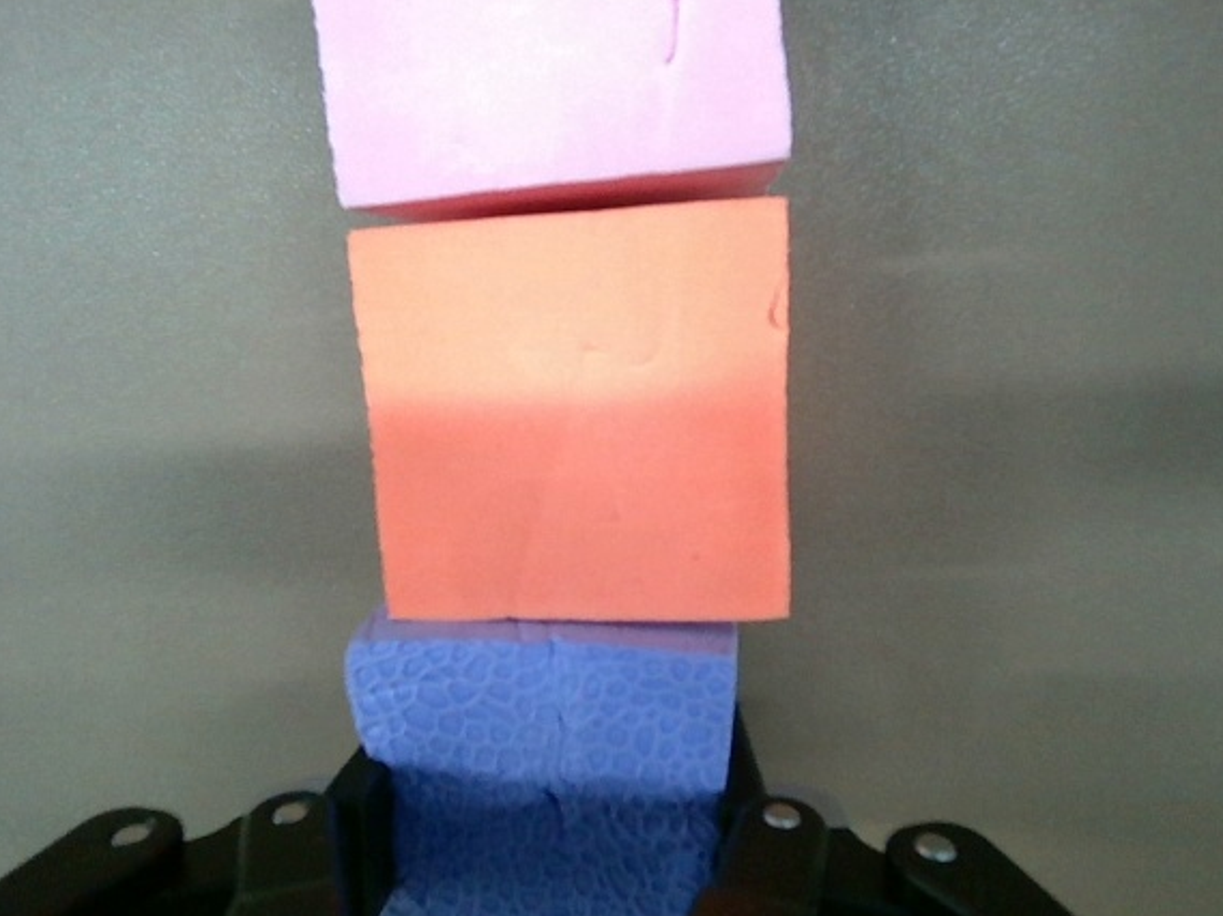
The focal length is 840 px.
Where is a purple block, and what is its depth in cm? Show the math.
Pixel: (549, 67)
Opposite edges: (323, 70), (785, 70)
Span in the image = 785 - 323 = 462 px
True span: about 6.2 cm
Depth = focal length * true span / span in the image = 840 * 6.2 / 462 = 11.3 cm
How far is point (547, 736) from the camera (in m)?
0.124
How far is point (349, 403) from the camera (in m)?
0.182
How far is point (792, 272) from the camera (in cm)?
16.7
